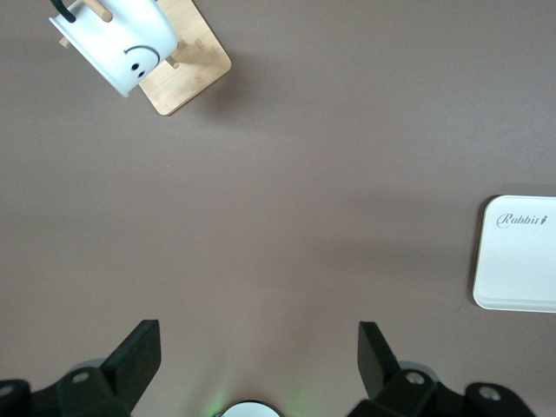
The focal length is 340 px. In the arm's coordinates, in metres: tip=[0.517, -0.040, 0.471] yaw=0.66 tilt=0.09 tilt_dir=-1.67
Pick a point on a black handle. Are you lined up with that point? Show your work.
Black handle: at (70, 19)
Spot straight below the gripper: (291, 206)
Gap right in the image ≈ -0.183 m
Gap up in the image ≈ 0.214 m
Image right, in the arm's axes = (cos(yaw), sin(yaw)) = (cos(0.66), sin(0.66)) = (0.790, 0.613)
Image up, in the arm's axes = (-sin(yaw), cos(yaw)) = (-0.613, 0.790)
Move = gap right × image right + gap up × image up = -0.183 × (0.790, 0.613) + 0.214 × (-0.613, 0.790) = (-0.276, 0.057) m
Target = tip + move = (0.517, -0.040) + (-0.276, 0.057) = (0.241, 0.017) m
Length of the move = √((-0.276)² + 0.057²) = 0.282 m
Lined up (within 0.02 m)? 0.282 ≥ 0.02, so no
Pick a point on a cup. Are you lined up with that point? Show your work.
Cup: at (126, 47)
Spot straight below the gripper: (291, 206)
Gap right in the image ≈ -0.145 m
Gap up in the image ≈ 0.196 m
Image right, in the arm's axes = (cos(yaw), sin(yaw)) = (cos(0.66), sin(0.66)) = (0.790, 0.613)
Image up, in the arm's axes = (-sin(yaw), cos(yaw)) = (-0.613, 0.790)
Move = gap right × image right + gap up × image up = -0.145 × (0.790, 0.613) + 0.196 × (-0.613, 0.790) = (-0.235, 0.066) m
Target = tip + move = (0.517, -0.040) + (-0.235, 0.066) = (0.282, 0.026) m
Length of the move = √((-0.235)² + 0.066²) = 0.244 m
Lined up (within 0.02 m)? 0.244 ≥ 0.02, so no
